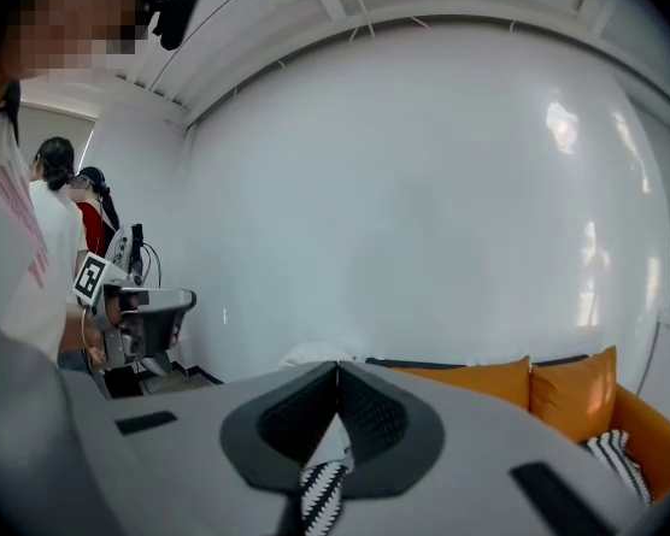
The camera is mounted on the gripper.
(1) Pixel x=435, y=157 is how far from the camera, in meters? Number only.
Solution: 0.616
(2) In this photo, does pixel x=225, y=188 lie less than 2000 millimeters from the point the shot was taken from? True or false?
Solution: true
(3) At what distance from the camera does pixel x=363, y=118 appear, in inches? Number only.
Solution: 28.9
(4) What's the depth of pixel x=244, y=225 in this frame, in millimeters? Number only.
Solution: 1025
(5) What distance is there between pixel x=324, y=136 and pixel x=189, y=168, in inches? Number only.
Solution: 61.4
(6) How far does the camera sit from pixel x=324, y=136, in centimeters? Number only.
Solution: 81.5
